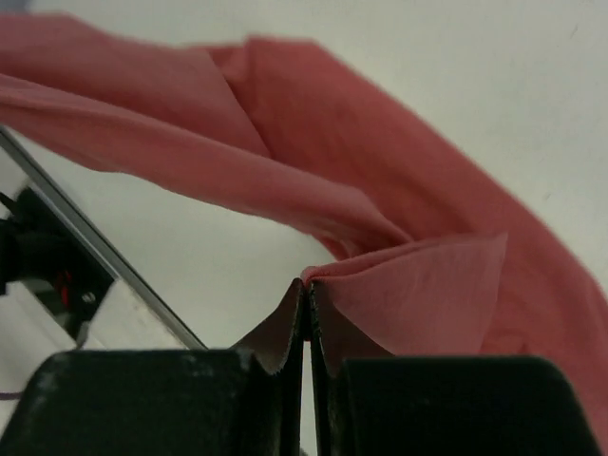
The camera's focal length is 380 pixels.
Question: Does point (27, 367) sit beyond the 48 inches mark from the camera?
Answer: No.

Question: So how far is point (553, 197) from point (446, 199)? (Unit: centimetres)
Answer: About 8.4 centimetres, straight-line.

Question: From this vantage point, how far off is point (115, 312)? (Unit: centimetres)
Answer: I'd estimate 45.6 centimetres.

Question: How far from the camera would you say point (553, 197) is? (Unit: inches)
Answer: Estimated at 11.9 inches.

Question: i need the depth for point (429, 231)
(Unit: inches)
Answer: Around 12.8 inches.

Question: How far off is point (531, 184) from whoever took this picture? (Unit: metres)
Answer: Looks like 0.306 metres.

